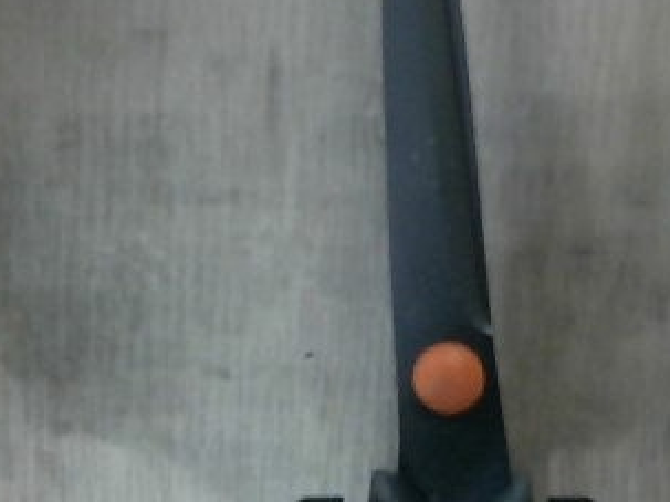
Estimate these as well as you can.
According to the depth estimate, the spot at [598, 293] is 15.4 cm from the camera.
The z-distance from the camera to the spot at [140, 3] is 15.0 cm.
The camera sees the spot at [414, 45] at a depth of 14.1 cm.
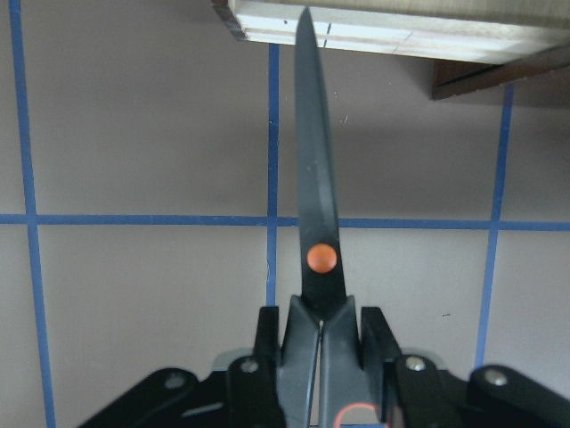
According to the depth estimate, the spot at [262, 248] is 42.9 cm from the camera.
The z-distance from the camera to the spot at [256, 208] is 42.2 cm.
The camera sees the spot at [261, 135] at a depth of 41.2 cm.
